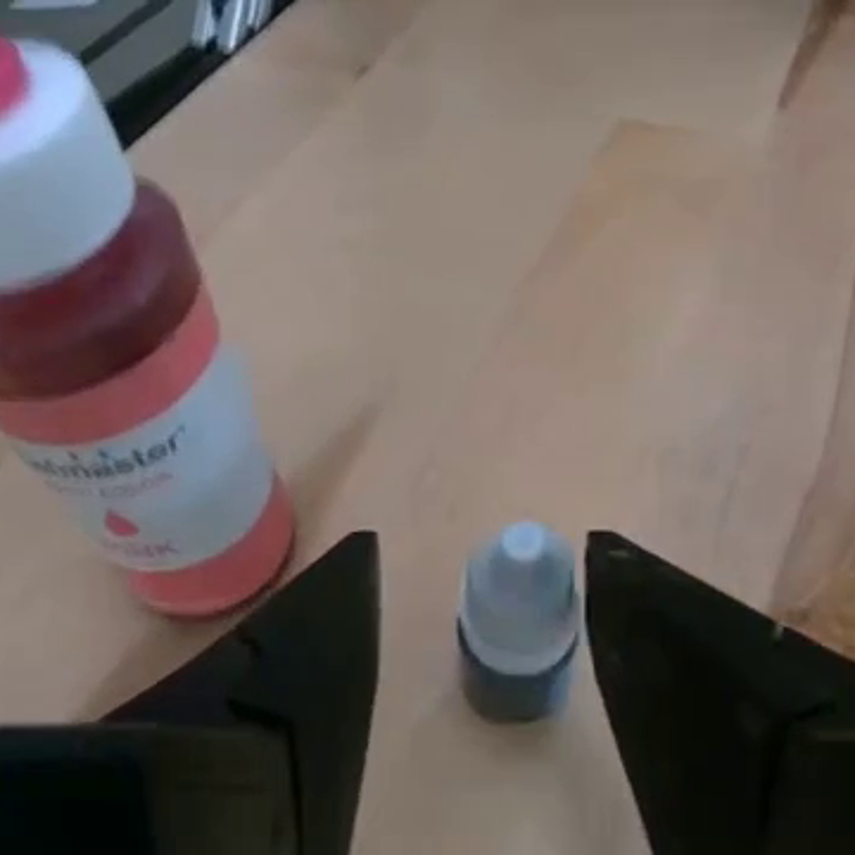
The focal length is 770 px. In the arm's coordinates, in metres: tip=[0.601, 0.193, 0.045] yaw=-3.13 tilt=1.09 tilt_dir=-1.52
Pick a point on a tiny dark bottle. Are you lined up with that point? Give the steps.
Tiny dark bottle: pixel (516, 623)
Spot straight below the gripper: (490, 559)
Offset right in the picture ≈ 0.003 m
Offset up in the picture ≈ -0.010 m
Picture right, in the arm's axes = (cos(yaw), sin(yaw)) = (cos(-3.13), sin(-3.13)) = (-1.000, -0.012)
Picture up, in the arm's axes = (-sin(yaw), cos(yaw)) = (0.012, -1.000)
Move = offset right · picture right + offset up · picture up = 0.003 · (-1.000, -0.012) + (-0.010) · (0.012, -1.000) = (-0.003, 0.010) m
Goal = tip + move = (0.601, 0.193) + (-0.003, 0.010) = (0.598, 0.203) m
Length of the move = √((-0.003)² + 0.010²) = 0.010 m
Lined up (within 0.02 m)? 0.010 < 0.02, so yes
